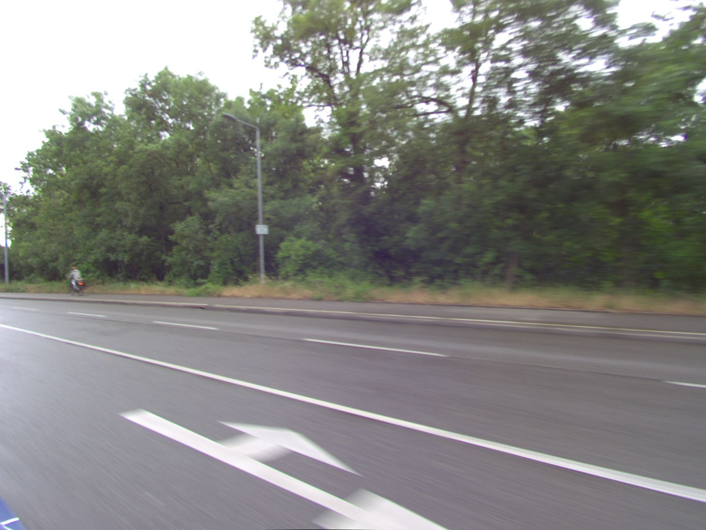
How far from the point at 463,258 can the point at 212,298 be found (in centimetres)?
1161

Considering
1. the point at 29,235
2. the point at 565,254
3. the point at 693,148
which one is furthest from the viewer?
the point at 29,235

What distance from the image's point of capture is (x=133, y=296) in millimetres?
25447

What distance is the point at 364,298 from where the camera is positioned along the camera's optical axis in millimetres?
15758

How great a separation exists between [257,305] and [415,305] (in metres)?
6.22

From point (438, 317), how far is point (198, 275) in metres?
17.4

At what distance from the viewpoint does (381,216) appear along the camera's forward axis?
64.5 ft

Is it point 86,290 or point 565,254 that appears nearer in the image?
point 565,254

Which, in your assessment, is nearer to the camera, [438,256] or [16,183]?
[438,256]

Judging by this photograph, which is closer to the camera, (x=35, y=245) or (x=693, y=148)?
(x=693, y=148)

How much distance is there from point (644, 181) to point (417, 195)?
835 cm

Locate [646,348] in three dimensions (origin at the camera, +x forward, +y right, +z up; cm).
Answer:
(787, 498, -137)

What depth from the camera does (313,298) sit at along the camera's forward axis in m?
16.9

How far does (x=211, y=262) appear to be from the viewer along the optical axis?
79.4 feet

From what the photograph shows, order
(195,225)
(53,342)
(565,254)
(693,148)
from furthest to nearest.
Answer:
(195,225), (565,254), (693,148), (53,342)

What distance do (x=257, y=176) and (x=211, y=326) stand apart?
15.0 m

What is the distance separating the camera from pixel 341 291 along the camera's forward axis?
55.7 feet

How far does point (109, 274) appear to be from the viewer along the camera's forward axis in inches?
1261

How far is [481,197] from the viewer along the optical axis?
16.0 metres

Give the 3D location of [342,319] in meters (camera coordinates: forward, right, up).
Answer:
(12.52, -0.30, -1.49)

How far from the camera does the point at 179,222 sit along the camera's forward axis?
96.5ft

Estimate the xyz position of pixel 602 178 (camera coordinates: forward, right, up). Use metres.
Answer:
(13.46, 7.29, 2.46)

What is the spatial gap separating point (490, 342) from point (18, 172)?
51.0 m
